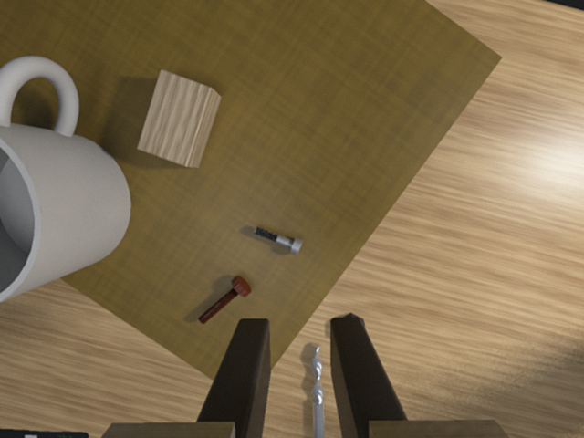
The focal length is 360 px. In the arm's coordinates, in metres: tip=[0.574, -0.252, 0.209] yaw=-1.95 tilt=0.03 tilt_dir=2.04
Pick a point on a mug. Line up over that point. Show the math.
Mug: pixel (58, 189)
Going straight down, the gripper lands at: (302, 263)
Gap right in the picture ≈ -0.114 m
Gap up in the picture ≈ 0.054 m
Picture right, in the arm's axes = (cos(yaw), sin(yaw)) = (cos(-1.95), sin(-1.95)) = (-0.370, -0.929)
Picture up, in the arm's axes = (-sin(yaw), cos(yaw)) = (0.929, -0.370)
Move = gap right · picture right + gap up · picture up = -0.114 · (-0.370, -0.929) + 0.054 · (0.929, -0.370) = (0.092, 0.086) m
Goal = tip + move = (0.574, -0.252) + (0.092, 0.086) = (0.666, -0.166) m
Length of the move = √(0.092² + 0.086²) = 0.126 m
Lined up already (within 0.02 m)? 0.126 ≥ 0.02, so no
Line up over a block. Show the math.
Block: pixel (179, 119)
Going straight down, the gripper lands at: (302, 263)
Gap right in the picture ≈ -0.069 m
Gap up in the picture ≈ 0.091 m
Picture right, in the arm's axes = (cos(yaw), sin(yaw)) = (cos(-1.95), sin(-1.95)) = (-0.370, -0.929)
Picture up, in the arm's axes = (-sin(yaw), cos(yaw)) = (0.929, -0.370)
Move = gap right · picture right + gap up · picture up = -0.069 · (-0.370, -0.929) + 0.091 · (0.929, -0.370) = (0.110, 0.030) m
Goal = tip + move = (0.574, -0.252) + (0.110, 0.030) = (0.684, -0.222) m
Length of the move = √(0.110² + 0.030²) = 0.114 m
Lined up already (within 0.02 m)? 0.114 ≥ 0.02, so no
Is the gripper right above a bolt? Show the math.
Bolt: pixel (281, 240)
Going straight down, the gripper lands at: (302, 263)
Gap right in the picture ≈ -0.013 m
Gap up in the picture ≈ 0.016 m
Picture right, in the arm's axes = (cos(yaw), sin(yaw)) = (cos(-1.95), sin(-1.95)) = (-0.370, -0.929)
Picture up, in the arm's axes = (-sin(yaw), cos(yaw)) = (0.929, -0.370)
Move = gap right · picture right + gap up · picture up = -0.013 · (-0.370, -0.929) + 0.016 · (0.929, -0.370) = (0.020, 0.006) m
Goal = tip + move = (0.574, -0.252) + (0.020, 0.006) = (0.594, -0.246) m
Length of the move = √(0.020² + 0.006²) = 0.021 m
Lined up (within 0.02 m)? 0.021 ≥ 0.02, so no
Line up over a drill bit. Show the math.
Drill bit: pixel (318, 394)
Going straight down, the gripper lands at: (302, 263)
Gap right in the picture ≈ 0.009 m
Gap up in the picture ≈ -0.091 m
Picture right, in the arm's axes = (cos(yaw), sin(yaw)) = (cos(-1.95), sin(-1.95)) = (-0.370, -0.929)
Picture up, in the arm's axes = (-sin(yaw), cos(yaw)) = (0.929, -0.370)
Move = gap right · picture right + gap up · picture up = 0.009 · (-0.370, -0.929) + (-0.091) · (0.929, -0.370) = (-0.088, 0.025) m
Goal = tip + move = (0.574, -0.252) + (-0.088, 0.025) = (0.486, -0.227) m
Length of the move = √((-0.088)² + 0.025²) = 0.091 m
Lined up already (within 0.02 m)? 0.091 ≥ 0.02, so no
